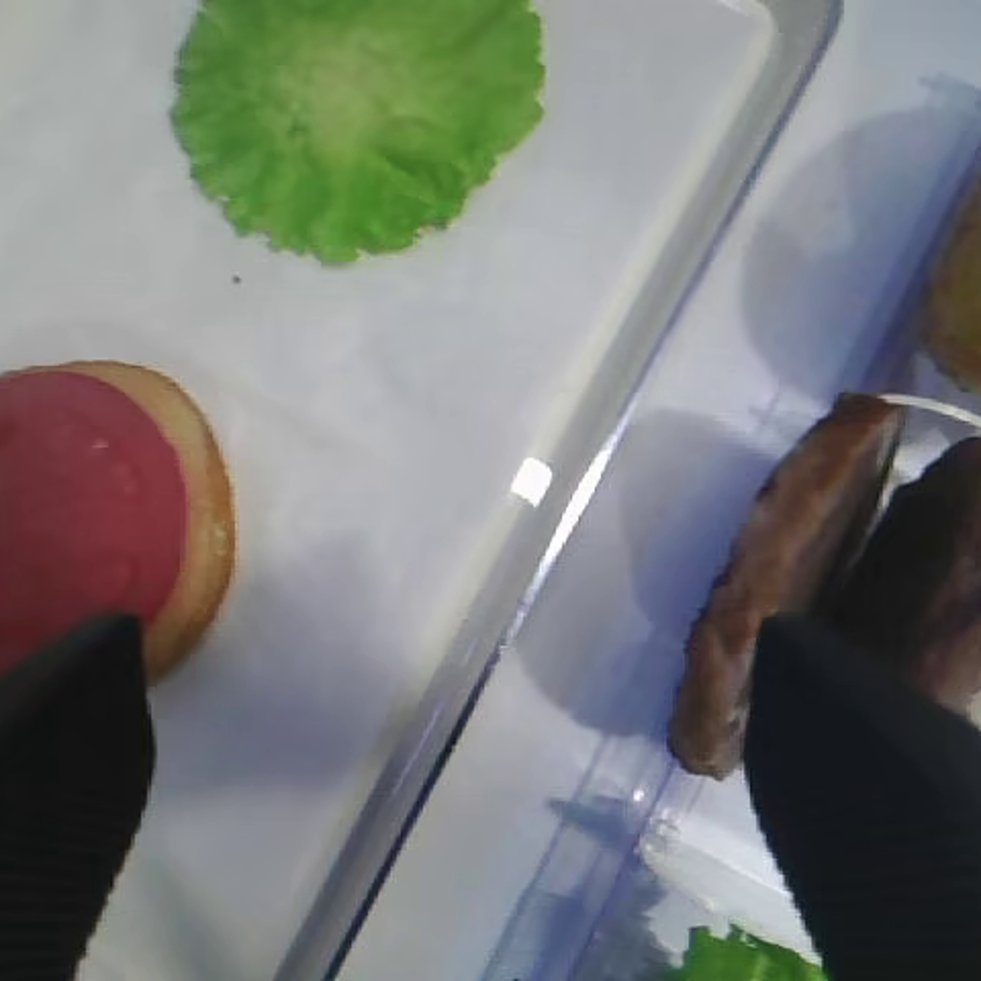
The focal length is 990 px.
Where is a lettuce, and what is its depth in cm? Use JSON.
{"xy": [340, 123], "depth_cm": 31.3}
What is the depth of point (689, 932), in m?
0.268
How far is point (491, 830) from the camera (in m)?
0.276
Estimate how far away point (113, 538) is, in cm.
27.3
